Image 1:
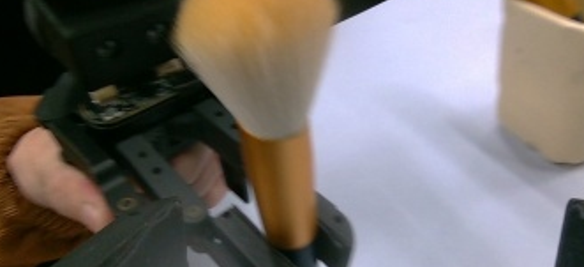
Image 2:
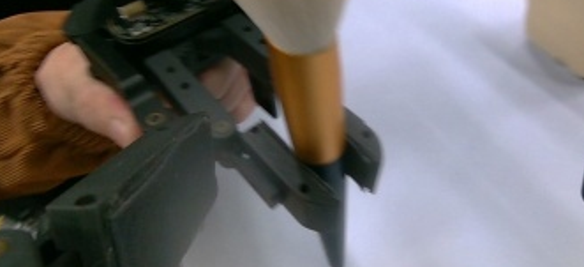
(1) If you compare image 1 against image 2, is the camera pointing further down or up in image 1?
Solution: up
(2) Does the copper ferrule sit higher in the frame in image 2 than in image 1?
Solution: yes
